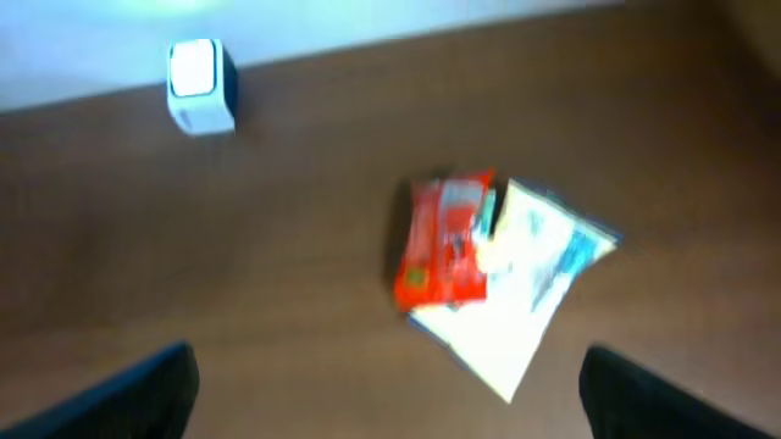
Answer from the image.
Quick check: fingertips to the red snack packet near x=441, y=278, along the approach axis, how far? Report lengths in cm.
27.4 centimeters
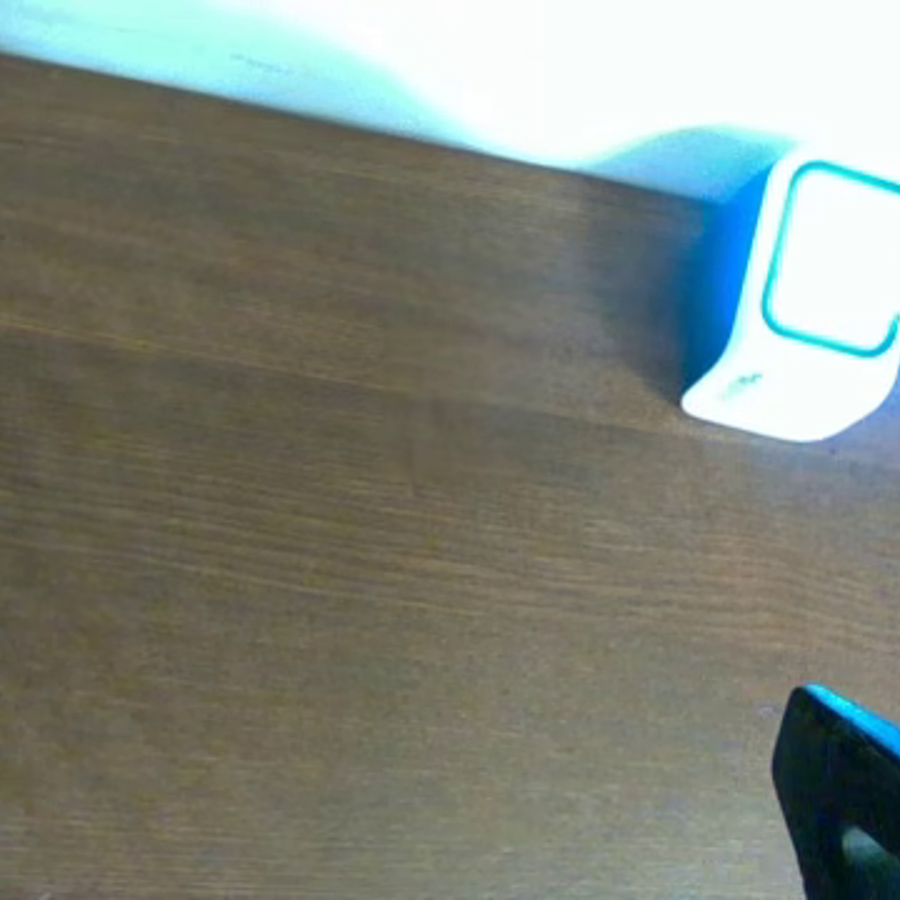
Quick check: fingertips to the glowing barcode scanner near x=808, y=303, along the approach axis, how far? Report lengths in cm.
30.5 centimeters
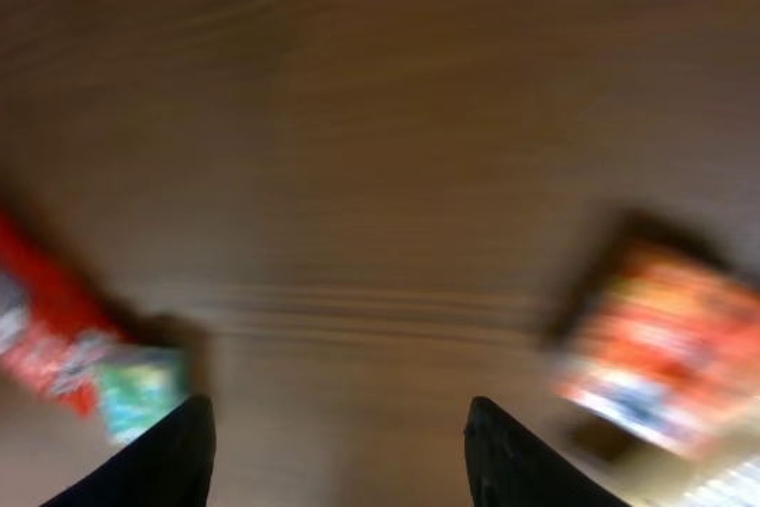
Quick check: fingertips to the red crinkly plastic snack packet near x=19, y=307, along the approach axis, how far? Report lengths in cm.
20.0 centimeters
